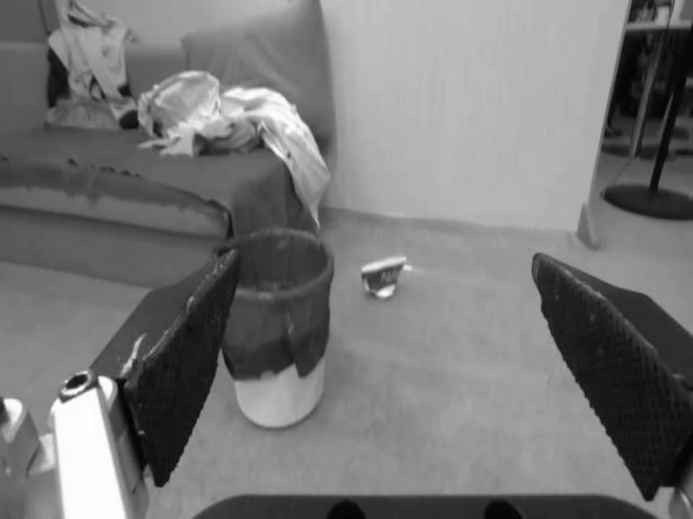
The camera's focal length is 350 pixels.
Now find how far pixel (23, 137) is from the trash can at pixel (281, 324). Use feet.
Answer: ~4.9 ft
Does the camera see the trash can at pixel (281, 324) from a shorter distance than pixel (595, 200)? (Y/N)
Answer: Y
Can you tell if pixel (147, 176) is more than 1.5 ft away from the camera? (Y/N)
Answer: Y
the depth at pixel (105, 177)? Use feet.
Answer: ~3.5 ft
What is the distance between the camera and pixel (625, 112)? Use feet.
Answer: ~11.2 ft
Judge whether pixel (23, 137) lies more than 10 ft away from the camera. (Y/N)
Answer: N
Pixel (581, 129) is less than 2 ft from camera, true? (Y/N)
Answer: N
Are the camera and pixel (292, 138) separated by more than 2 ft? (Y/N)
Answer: Y
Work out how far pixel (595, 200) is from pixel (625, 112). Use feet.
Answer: ~7.3 ft
